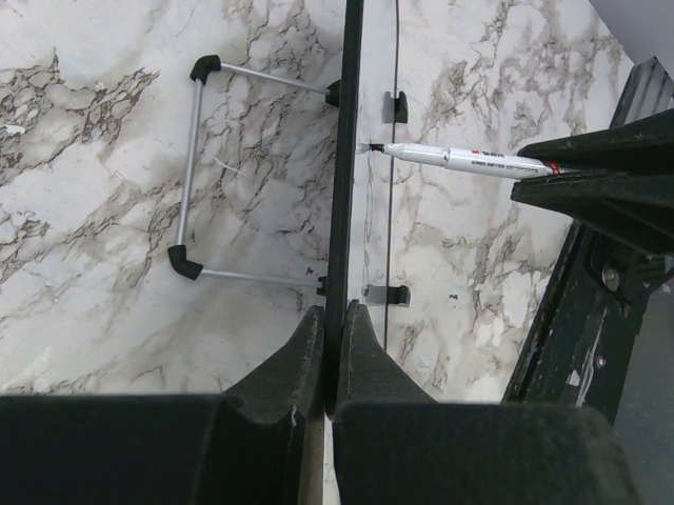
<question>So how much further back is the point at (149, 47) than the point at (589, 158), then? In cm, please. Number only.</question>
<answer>11.7</answer>
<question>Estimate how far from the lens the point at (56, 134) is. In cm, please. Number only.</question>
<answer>27.1</answer>
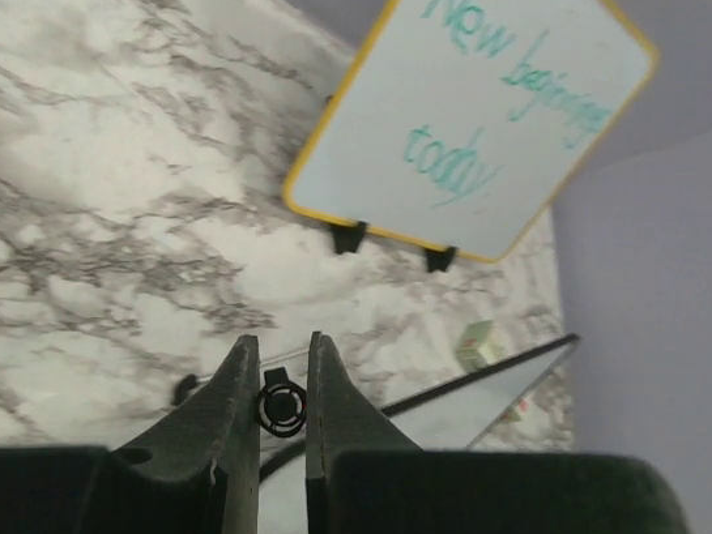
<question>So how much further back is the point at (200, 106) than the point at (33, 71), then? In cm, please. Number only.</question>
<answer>9.9</answer>
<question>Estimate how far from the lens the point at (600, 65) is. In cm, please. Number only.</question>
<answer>56.7</answer>
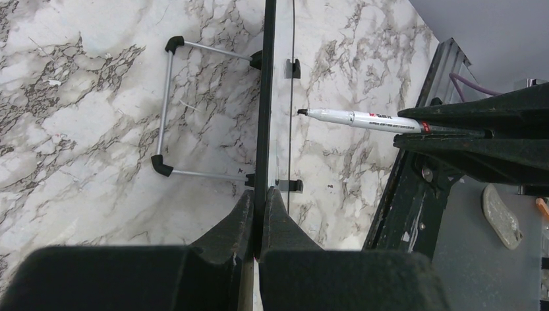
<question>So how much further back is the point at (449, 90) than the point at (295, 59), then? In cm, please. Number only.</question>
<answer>22.9</answer>
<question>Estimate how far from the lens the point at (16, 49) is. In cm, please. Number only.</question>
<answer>24.5</answer>
